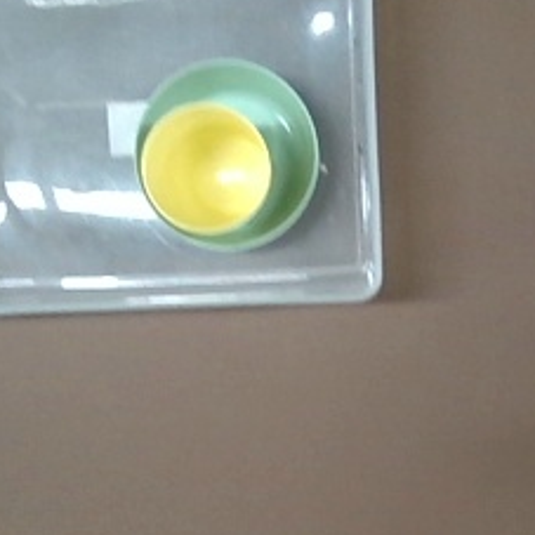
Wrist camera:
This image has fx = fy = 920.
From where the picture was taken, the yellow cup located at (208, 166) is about 555 millimetres away.
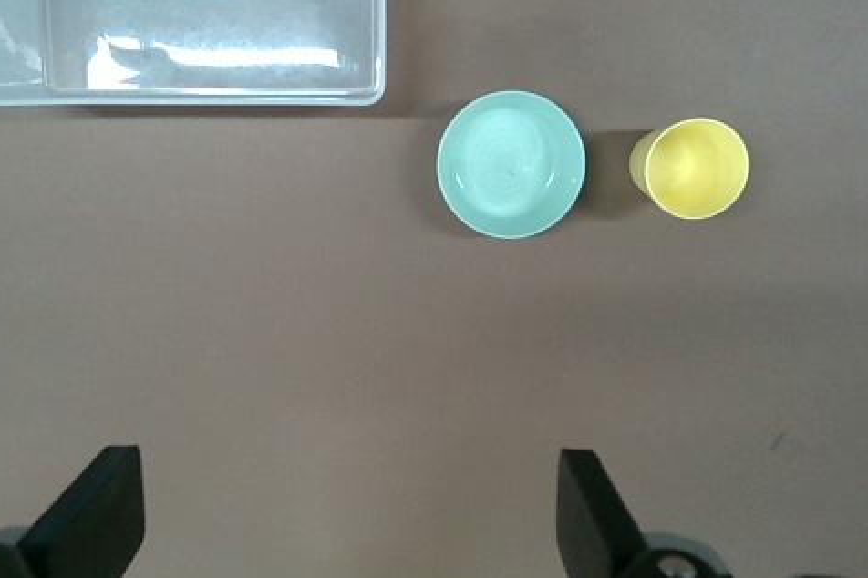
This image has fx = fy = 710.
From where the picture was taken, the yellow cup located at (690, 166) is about 578 millimetres away.
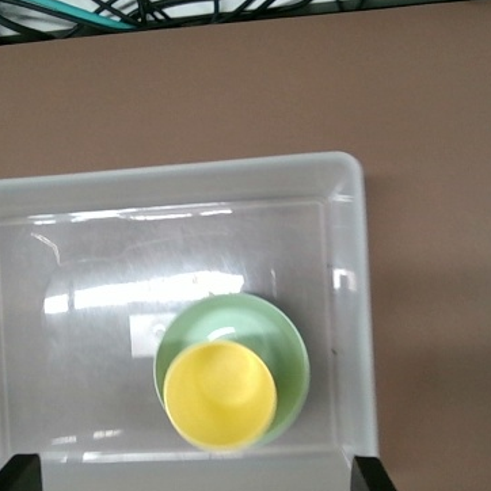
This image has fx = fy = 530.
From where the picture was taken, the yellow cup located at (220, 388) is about 364 millimetres away.
